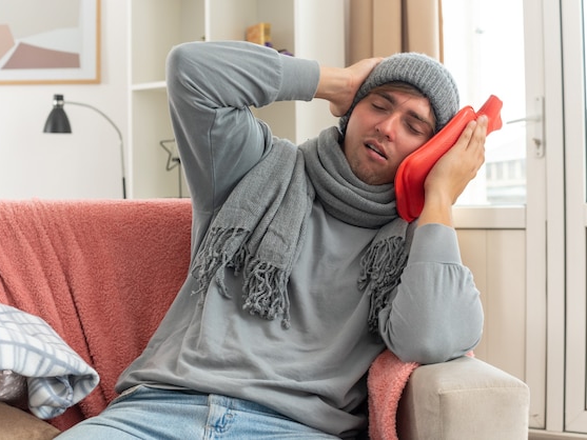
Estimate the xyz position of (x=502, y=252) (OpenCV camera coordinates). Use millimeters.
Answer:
(645, 99, 2343)

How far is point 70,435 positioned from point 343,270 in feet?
1.90

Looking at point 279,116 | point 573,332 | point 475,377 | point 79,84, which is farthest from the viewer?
point 79,84

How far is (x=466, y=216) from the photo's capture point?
2401 mm

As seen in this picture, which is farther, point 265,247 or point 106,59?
point 106,59

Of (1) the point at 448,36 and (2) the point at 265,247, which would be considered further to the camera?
(1) the point at 448,36

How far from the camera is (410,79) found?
4.94 feet

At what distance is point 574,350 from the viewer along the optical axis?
226 centimetres

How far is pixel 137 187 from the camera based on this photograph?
3.01m

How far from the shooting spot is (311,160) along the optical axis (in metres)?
1.59

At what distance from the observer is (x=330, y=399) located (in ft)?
4.51

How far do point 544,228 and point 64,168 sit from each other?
211 centimetres

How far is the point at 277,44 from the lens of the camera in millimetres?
2807

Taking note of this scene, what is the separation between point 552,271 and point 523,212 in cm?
20

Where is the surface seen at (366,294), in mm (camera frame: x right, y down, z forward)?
(138, 141, 1438)

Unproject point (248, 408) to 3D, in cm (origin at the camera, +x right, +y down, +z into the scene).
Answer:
(-8, 32, 130)

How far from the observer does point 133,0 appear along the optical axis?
2936 millimetres

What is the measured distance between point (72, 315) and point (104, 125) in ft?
6.37

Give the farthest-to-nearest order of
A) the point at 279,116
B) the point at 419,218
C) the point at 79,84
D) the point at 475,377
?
1. the point at 79,84
2. the point at 279,116
3. the point at 419,218
4. the point at 475,377

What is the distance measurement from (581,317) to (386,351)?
1.05 m

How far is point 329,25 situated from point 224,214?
4.42ft

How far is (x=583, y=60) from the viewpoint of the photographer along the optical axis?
88.9 inches

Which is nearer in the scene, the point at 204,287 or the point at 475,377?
the point at 475,377
